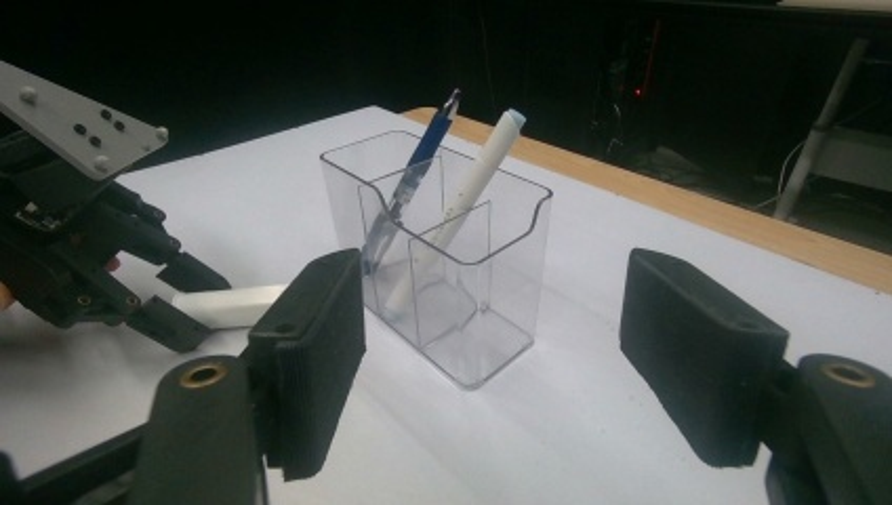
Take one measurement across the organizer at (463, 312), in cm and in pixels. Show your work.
Actual size ≈ 13.0 cm
Edges: (336, 221), (537, 300)
Size in the image = √((537 − 336)² + (300 − 221)²) = 216 px
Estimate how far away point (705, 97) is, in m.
1.656
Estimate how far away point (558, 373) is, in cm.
26.0
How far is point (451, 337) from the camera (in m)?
0.238
